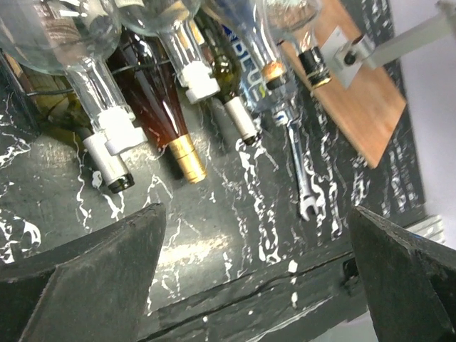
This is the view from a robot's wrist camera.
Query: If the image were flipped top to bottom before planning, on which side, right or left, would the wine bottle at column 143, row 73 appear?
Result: left
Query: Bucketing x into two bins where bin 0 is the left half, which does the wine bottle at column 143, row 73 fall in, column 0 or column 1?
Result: column 0
